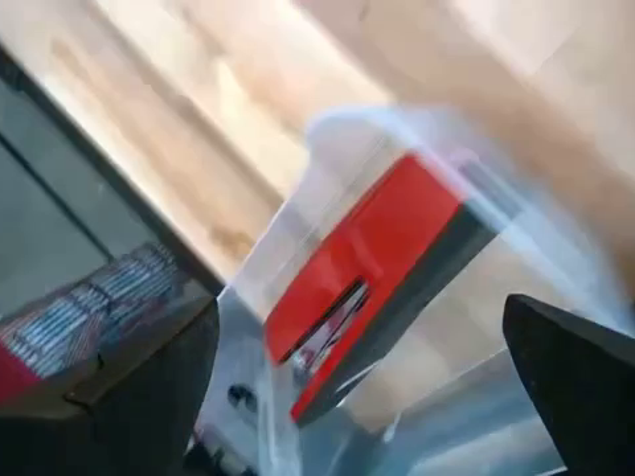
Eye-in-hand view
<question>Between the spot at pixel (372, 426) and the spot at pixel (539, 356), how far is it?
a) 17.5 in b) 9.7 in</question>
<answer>b) 9.7 in</answer>
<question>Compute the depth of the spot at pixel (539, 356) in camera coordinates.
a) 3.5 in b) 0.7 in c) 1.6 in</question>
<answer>a) 3.5 in</answer>
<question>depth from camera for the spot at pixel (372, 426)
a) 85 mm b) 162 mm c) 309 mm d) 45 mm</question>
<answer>c) 309 mm</answer>
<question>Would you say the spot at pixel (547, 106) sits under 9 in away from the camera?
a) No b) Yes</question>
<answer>b) Yes</answer>
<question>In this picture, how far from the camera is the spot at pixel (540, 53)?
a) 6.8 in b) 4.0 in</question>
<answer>a) 6.8 in</answer>
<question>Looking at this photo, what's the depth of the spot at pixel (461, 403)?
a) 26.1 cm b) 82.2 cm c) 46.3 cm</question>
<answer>a) 26.1 cm</answer>
